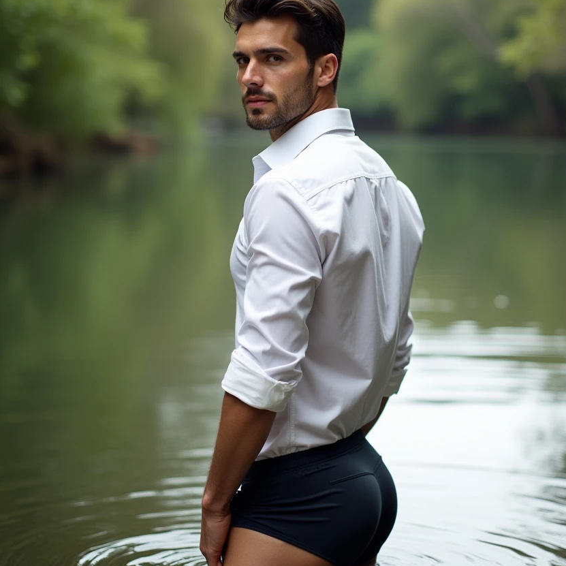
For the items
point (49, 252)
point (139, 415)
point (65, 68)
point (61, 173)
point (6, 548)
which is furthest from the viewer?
point (61, 173)

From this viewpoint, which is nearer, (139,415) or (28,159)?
(139,415)

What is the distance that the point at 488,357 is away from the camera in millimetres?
6083

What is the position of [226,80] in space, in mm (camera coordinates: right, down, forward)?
(-2628, -9435, 52620)

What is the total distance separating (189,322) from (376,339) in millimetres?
4947

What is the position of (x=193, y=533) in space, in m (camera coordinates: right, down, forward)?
(-0.26, 0.72, 3.27)

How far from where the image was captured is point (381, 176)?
2.30 m

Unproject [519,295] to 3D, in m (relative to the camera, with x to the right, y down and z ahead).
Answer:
(1.72, 0.09, 8.28)

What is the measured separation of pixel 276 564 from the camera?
2.32 meters

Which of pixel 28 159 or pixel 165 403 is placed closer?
pixel 165 403

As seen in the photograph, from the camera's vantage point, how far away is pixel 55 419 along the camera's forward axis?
15.9 feet

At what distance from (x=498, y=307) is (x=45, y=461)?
4276mm

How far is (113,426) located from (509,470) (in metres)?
1.65

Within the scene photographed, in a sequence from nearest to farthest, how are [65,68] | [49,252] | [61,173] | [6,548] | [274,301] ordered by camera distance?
1. [274,301]
2. [6,548]
3. [49,252]
4. [65,68]
5. [61,173]

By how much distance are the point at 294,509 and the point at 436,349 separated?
4017 millimetres

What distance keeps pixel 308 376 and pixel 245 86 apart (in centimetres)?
61

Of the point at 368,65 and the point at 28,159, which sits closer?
the point at 28,159

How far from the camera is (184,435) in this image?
455 centimetres

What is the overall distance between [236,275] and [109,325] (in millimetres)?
4823

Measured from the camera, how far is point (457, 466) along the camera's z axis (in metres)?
4.08

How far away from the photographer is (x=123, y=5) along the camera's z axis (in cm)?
2972

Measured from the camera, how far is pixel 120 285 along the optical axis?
28.6ft

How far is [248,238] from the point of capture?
2.23m
